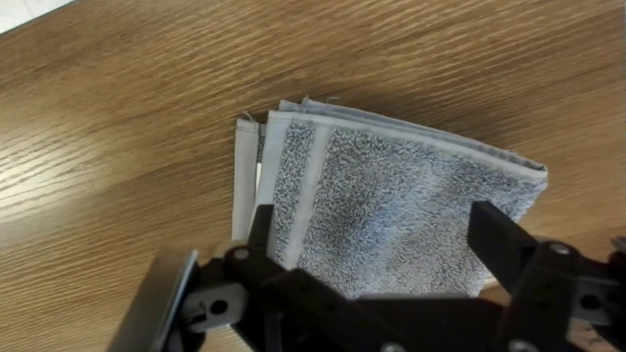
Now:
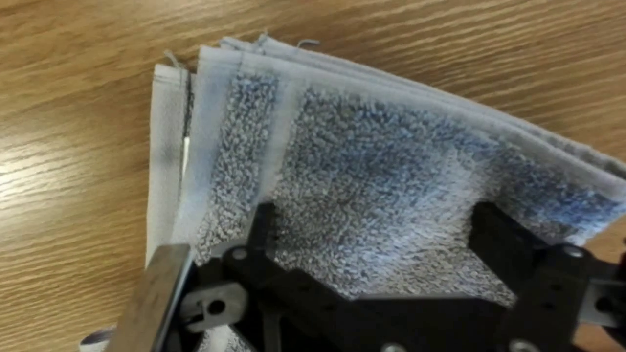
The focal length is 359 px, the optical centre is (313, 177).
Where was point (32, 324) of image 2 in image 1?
hidden
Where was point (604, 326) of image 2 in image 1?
on the gripper
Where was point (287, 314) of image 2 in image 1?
on the gripper
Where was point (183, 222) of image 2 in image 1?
hidden
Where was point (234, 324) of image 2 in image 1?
on the gripper
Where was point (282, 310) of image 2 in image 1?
on the gripper
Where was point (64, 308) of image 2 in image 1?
hidden
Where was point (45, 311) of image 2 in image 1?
hidden
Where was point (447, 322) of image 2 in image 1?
on the gripper
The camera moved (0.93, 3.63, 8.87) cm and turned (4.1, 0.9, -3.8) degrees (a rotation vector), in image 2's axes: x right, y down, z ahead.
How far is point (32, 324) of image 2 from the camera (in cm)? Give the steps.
Same point in image 1: hidden, so can't triangulate
Depth by eye: about 21.1 cm
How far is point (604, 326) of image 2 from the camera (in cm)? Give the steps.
Same point in image 1: it moves with the camera, so can't triangulate
Depth by eye: about 11.5 cm
